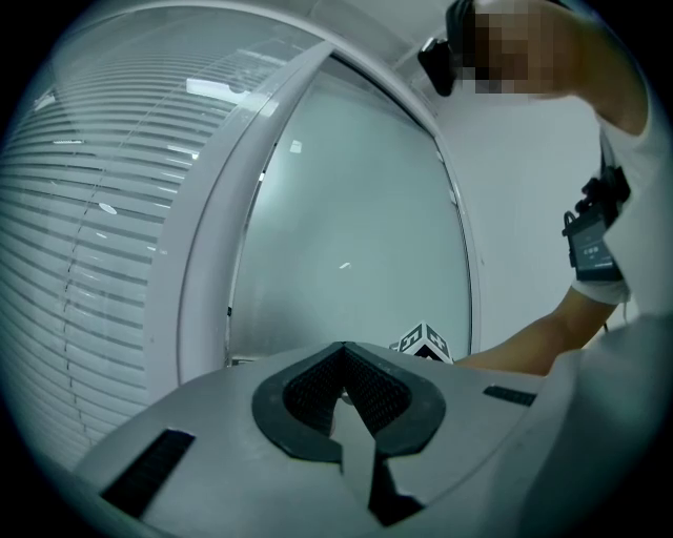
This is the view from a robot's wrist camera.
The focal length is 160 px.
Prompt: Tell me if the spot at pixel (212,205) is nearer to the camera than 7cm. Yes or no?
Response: no

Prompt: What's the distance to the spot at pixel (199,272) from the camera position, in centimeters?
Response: 11.6cm

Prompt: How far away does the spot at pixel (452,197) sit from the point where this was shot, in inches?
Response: 26.7in

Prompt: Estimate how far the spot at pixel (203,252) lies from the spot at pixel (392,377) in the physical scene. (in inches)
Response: 6.8in

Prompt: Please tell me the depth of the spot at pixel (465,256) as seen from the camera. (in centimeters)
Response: 62.6cm

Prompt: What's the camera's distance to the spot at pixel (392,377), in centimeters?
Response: 6.3cm

